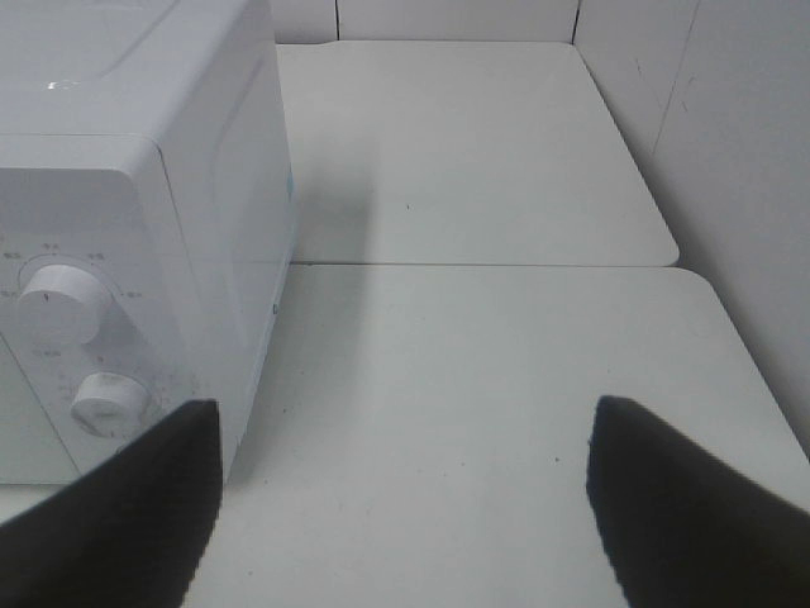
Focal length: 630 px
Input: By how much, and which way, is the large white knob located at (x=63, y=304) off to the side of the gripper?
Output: left by 15.1 centimeters
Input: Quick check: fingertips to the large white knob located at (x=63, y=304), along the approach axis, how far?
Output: 16.7 centimeters
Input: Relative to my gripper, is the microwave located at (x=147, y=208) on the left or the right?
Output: left
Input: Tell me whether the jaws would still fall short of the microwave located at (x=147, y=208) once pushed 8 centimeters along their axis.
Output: yes
